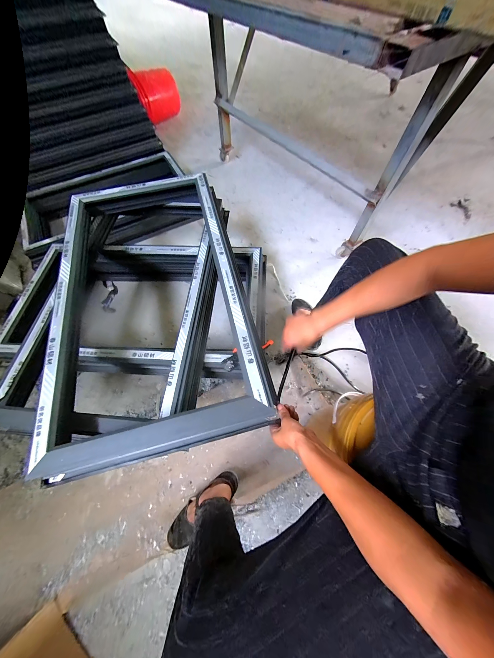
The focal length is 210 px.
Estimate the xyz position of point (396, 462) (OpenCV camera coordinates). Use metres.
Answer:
(0.246, 0.219, 0.346)

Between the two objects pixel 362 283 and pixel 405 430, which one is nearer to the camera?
pixel 405 430

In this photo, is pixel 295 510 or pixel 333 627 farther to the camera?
pixel 295 510

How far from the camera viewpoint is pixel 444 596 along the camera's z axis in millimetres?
199

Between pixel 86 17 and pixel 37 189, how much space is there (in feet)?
2.498

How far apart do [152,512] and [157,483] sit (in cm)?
7.6

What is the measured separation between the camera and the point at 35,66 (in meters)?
0.964

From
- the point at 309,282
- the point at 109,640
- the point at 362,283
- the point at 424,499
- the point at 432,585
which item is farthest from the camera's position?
the point at 309,282

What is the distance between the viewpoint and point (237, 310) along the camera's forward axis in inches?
21.17

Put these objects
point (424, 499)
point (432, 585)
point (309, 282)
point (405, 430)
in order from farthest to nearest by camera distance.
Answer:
1. point (309, 282)
2. point (405, 430)
3. point (424, 499)
4. point (432, 585)

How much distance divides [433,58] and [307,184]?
1.030 metres

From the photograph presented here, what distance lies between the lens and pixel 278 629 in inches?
9.68

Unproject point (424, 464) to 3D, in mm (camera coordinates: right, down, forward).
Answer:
(252, 192, 297)

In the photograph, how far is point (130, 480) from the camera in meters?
0.698

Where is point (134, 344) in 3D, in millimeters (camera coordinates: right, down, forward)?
(-499, 69, 932)

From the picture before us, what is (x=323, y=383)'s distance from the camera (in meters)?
0.832

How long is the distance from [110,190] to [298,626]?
3.668ft

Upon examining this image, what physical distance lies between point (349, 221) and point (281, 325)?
771 millimetres

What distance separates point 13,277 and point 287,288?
131.5cm

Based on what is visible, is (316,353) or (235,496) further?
(316,353)

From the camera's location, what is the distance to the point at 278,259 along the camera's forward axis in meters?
1.107

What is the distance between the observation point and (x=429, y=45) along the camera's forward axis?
0.402 m

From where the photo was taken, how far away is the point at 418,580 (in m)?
0.214
